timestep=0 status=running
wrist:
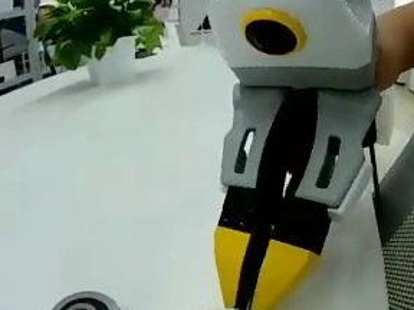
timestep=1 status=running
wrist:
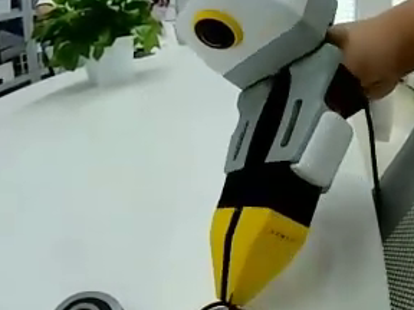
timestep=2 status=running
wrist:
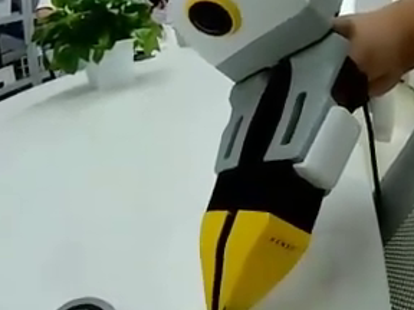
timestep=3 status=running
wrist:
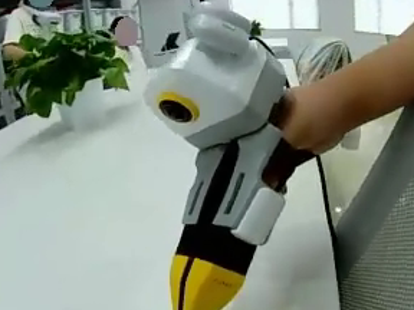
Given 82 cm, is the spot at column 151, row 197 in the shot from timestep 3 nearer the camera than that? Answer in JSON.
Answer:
{"estimate": true}
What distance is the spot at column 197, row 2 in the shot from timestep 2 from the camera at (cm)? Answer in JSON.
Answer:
{"estimate_cm": 13.2}
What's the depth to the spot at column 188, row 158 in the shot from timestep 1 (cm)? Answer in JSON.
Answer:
{"estimate_cm": 32.3}
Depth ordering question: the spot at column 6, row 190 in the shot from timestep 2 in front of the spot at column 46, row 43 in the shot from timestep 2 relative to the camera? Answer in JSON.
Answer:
{"estimate": true}
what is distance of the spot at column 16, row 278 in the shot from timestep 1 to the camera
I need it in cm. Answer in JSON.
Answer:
{"estimate_cm": 17.3}
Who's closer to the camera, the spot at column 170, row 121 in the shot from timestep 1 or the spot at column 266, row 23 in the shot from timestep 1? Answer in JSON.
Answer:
{"estimate": "spot at column 266, row 23 in the shot from timestep 1"}
